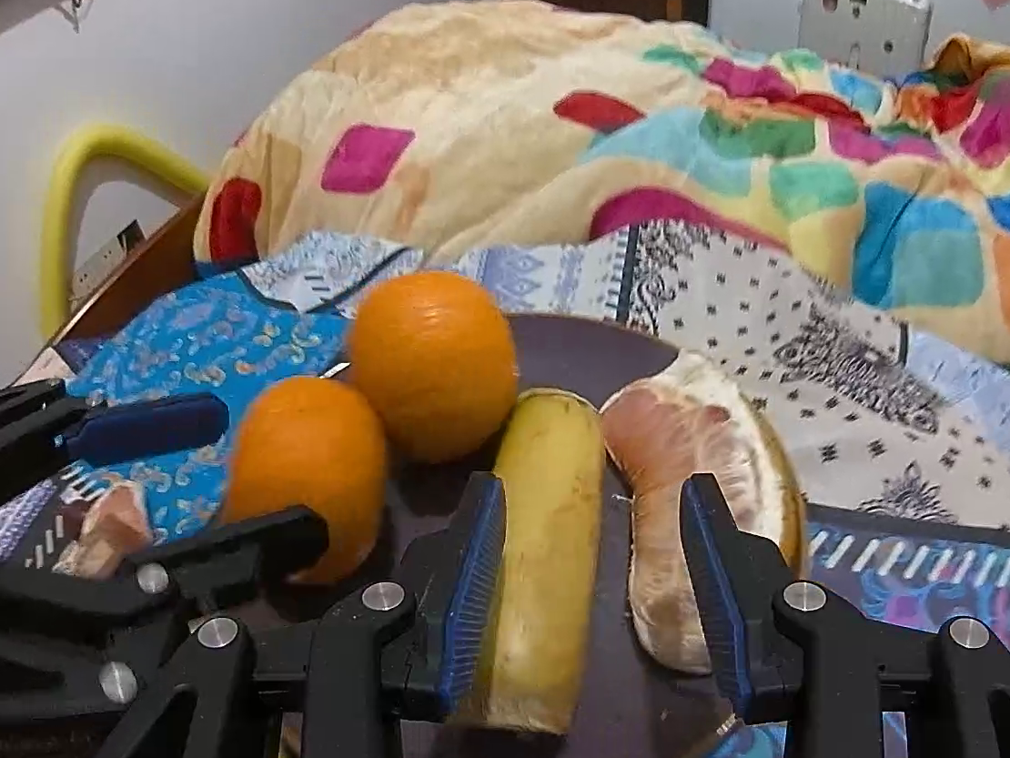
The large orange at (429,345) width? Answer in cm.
Approximately 5.0 cm.
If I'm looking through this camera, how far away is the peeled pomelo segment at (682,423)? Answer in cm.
Approximately 18.3 cm.
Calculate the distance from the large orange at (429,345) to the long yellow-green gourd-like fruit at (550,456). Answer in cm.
Approximately 4.8 cm.
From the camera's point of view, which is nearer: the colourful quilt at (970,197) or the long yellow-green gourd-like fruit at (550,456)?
The long yellow-green gourd-like fruit.
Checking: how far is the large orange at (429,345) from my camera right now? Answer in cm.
Approximately 16.2 cm.
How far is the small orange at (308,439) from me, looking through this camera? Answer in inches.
Approximately 5.4 in.
